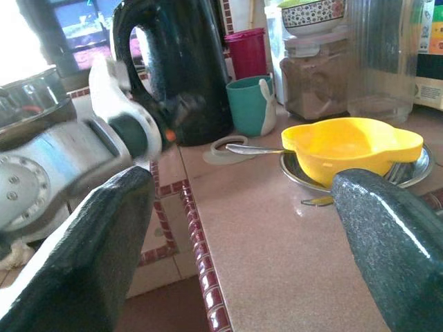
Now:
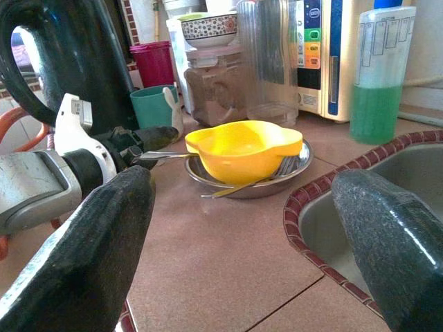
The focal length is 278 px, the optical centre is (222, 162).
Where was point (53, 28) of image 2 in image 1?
[162, 25]
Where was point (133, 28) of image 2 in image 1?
[229, 16]
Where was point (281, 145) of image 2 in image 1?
[394, 149]
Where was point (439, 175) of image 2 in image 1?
out of view
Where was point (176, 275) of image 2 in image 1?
[269, 277]
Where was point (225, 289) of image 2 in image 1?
[321, 302]
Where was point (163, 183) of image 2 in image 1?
[255, 178]
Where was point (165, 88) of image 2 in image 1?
[261, 80]
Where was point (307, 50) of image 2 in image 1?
[435, 31]
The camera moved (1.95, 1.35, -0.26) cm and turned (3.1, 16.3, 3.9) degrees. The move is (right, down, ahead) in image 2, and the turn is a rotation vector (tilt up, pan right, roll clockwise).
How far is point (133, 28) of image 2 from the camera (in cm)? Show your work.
Match in image 1: (229, 16)
Lens distortion: small
Without the rotation = (229, 16) rotated by (-3.1, -16.3, -3.9) degrees = (139, 32)
Disparity in x = 139 - 133 = 6 px, too small to triangulate
Depth by eye ≈ 84.4 cm
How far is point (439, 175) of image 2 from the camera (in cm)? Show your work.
Match in image 1: out of view, so can't triangulate
Depth by eye ≈ 40.1 cm
